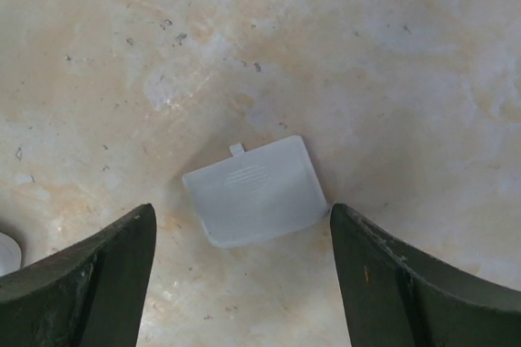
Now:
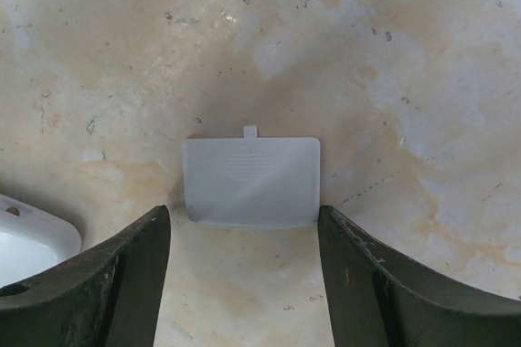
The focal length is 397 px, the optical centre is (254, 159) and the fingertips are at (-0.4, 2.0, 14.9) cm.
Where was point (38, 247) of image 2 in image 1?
out of view
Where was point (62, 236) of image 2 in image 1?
[0, 249]
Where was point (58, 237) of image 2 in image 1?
out of view
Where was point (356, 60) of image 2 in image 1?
[231, 89]
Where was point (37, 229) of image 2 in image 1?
out of view
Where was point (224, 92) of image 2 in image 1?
[122, 122]
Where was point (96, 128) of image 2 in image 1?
[23, 155]
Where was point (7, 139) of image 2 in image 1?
out of view
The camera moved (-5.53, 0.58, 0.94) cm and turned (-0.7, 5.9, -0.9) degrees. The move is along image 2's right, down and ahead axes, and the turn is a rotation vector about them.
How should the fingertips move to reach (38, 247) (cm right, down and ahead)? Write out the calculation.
In image 1: out of view, so can't triangulate
Depth ~ 14.4 cm
Right of the camera = (x - centre x) * depth / focal length = (38 - 254) * 14.4 / 397 = -7.8 cm
Down from the camera = (y - centre y) * depth / focal length = (247 - 159) * 14.4 / 397 = 3.2 cm
From the fingertips = (right, down, depth) - fingertips = (-7.8, 3.2, 14.4) - (-0.4, 2.0, 14.9) = (-7.4, 1.2, -0.5) cm
Would the fingertips close on that exact spot? no
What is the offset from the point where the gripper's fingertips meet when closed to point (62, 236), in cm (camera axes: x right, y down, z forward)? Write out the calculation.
In image 1: (0, 249)
Lens distortion: small
With the camera's turn undone = (0, 249) rotated by (0.7, -5.9, 0.9) degrees = (-63, 246)
Parallax in x = -63 - 62 = -125 px
Pixels from centre = -63 - 254 = -317 px
Depth = (focal length * move right - pixels from centre * move ahead) / parallax = (397 * (-5.53) - (-317) * 0.94) / (-125) = (-2195.41 - (-297.98)) / (-125) = -1897.43 / (-125) = 15.2 cm
Right of the camera = (x - centre x) * depth / focal length = (62 - 254) * 15.2 / 397 = -7.4 cm
Down from the camera = (y - centre y) * depth / focal length = (236 - 159) * 15.2 / 397 = 2.9 cm
From the fingertips = (right, down, depth) - fingertips = (-7.4, 2.9, 15.2) - (-0.4, 2.0, 14.9) = (-7.0, 0.9, 0.3) cm
Would the fingertips close on that exact spot? no
